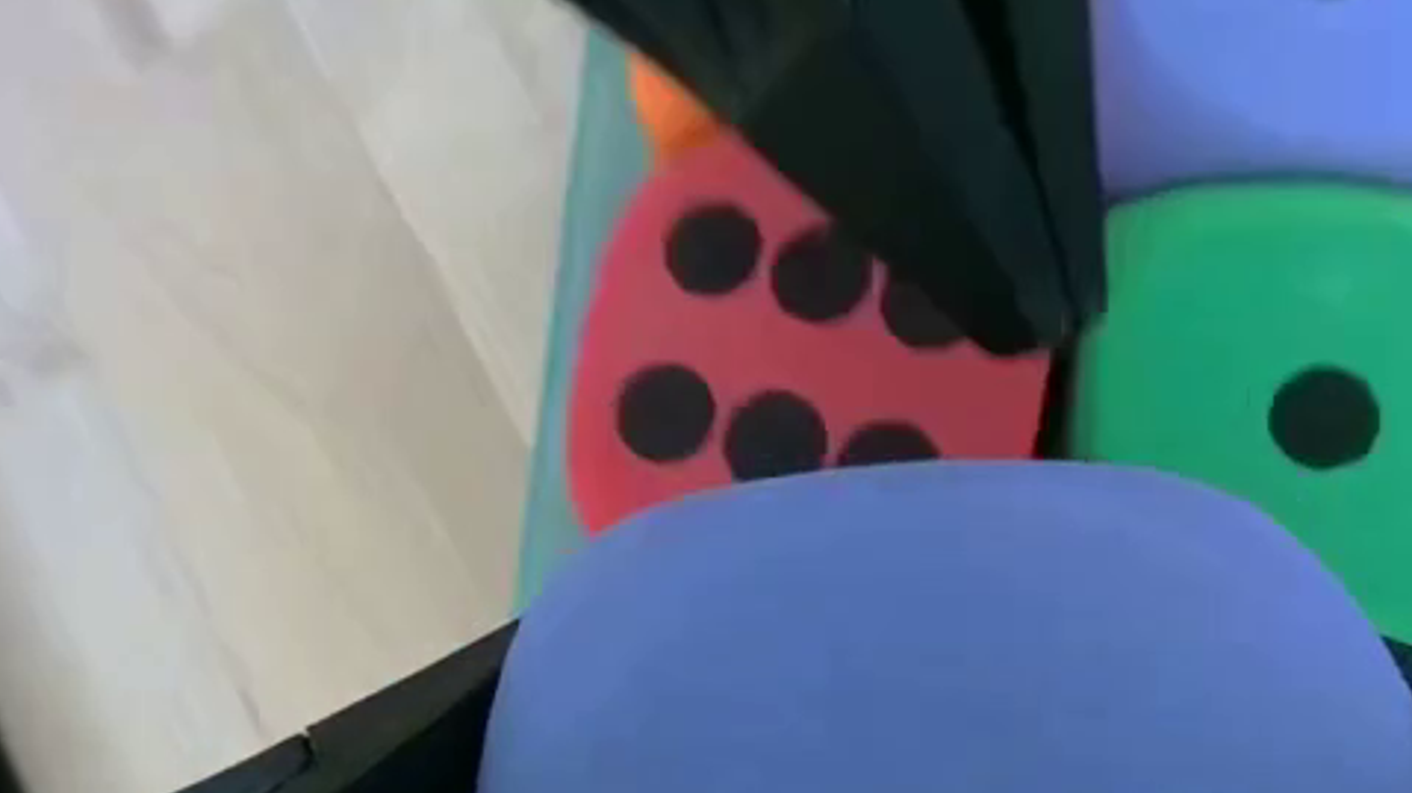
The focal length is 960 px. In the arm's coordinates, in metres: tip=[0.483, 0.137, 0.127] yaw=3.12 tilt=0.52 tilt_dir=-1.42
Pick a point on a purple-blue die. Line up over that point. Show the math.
Purple-blue die: pixel (959, 732)
Spot straight below the gripper: (921, 641)
Gap right in the image ~ 0.003 m
Gap up in the image ~ -0.006 m
Image right, in the arm's axes = (cos(yaw), sin(yaw)) = (cos(3.12), sin(3.12)) = (-1.000, 0.022)
Image up, in the arm's axes = (-sin(yaw), cos(yaw)) = (-0.022, -1.000)
Move = gap right * image right + gap up * image up = 0.003 * (-1.000, 0.022) + (-0.006) * (-0.022, -1.000) = (-0.003, 0.006) m
New position = tip + move = (0.483, 0.137) + (-0.003, 0.006) = (0.480, 0.143) m
Distance to move = sqrt((-0.003)**2 + 0.006**2) = 0.007 m
Lined up before the move (within 0.02 m)? 0.007 < 0.02, so yes
